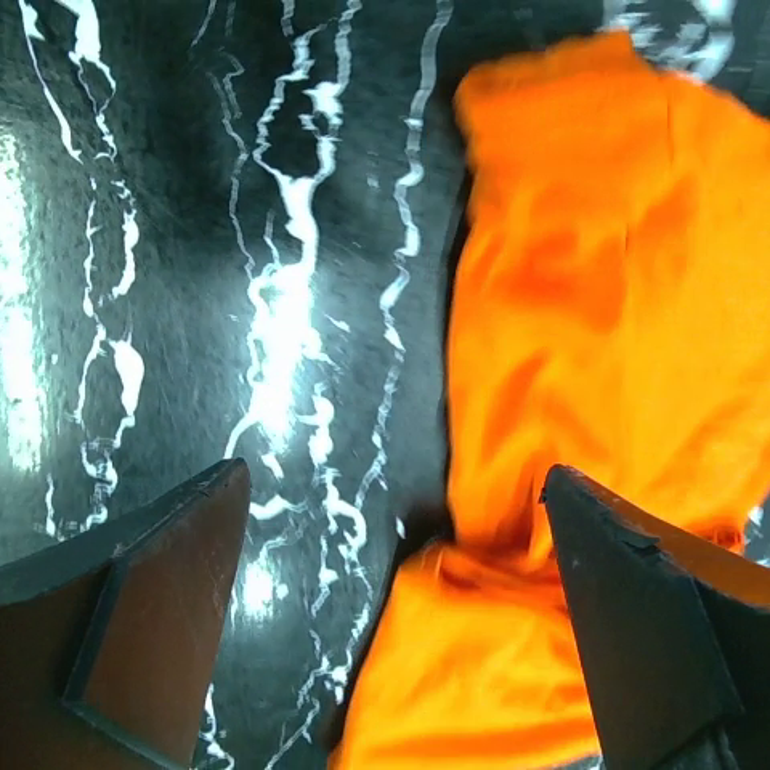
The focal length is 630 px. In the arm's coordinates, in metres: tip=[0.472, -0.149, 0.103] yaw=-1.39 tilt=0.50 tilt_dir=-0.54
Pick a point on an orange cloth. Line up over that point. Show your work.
Orange cloth: at (655, 321)
Going straight down, the gripper lands at: (317, 331)
Gap right in the picture: about 0.139 m
Gap up in the picture: about -0.009 m
Picture right, in the arm's axes = (cos(yaw), sin(yaw)) = (cos(-1.39), sin(-1.39)) = (0.180, -0.984)
Picture up, in the arm's axes = (-sin(yaw), cos(yaw)) = (0.984, 0.180)
Move = gap right * picture right + gap up * picture up = 0.139 * (0.180, -0.984) + (-0.009) * (0.984, 0.180) = (0.016, -0.138) m
New position = tip + move = (0.472, -0.149) + (0.016, -0.138) = (0.488, -0.287) m
Distance to move = sqrt(0.016^2 + (-0.138)^2) = 0.139 m
Lined up to begin with (within 0.02 m)? 0.139 >= 0.02, so no
